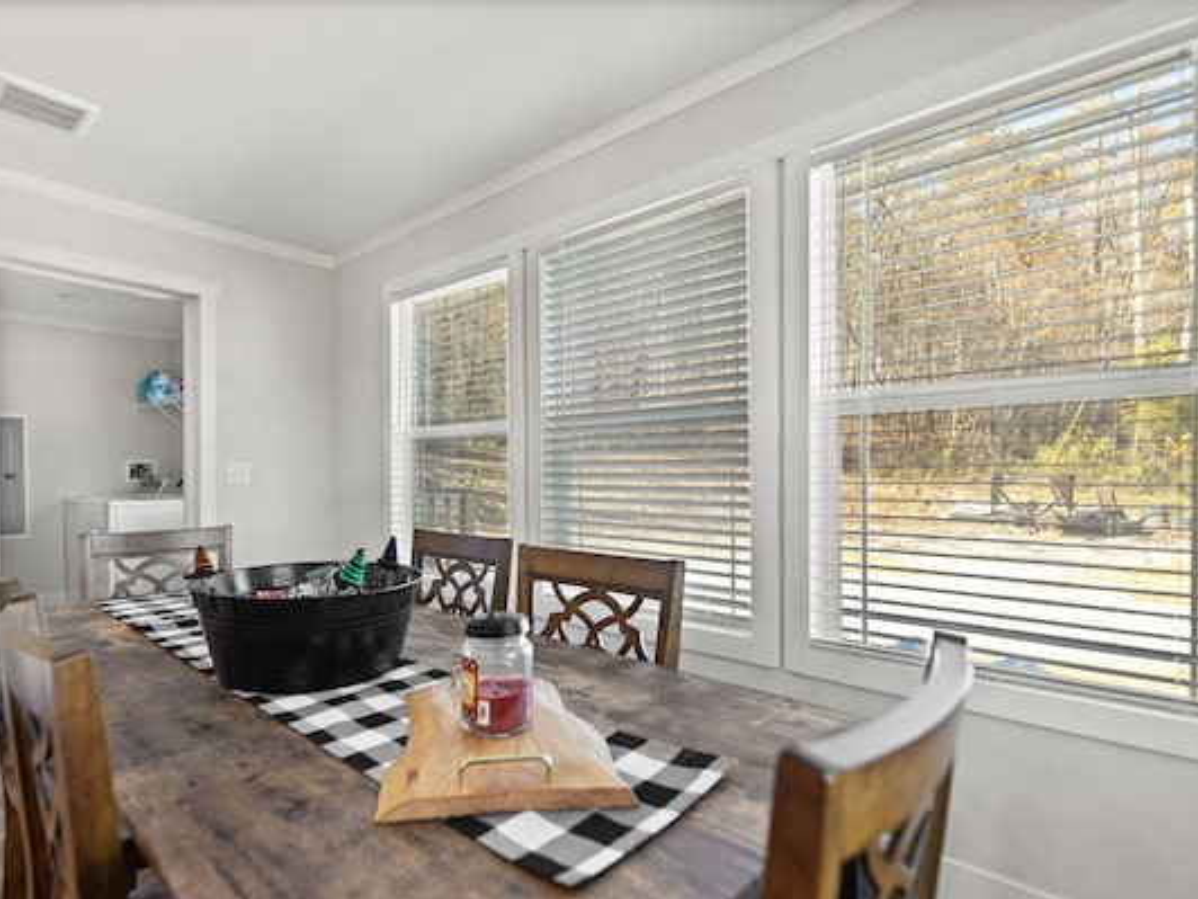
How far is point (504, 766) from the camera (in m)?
0.849
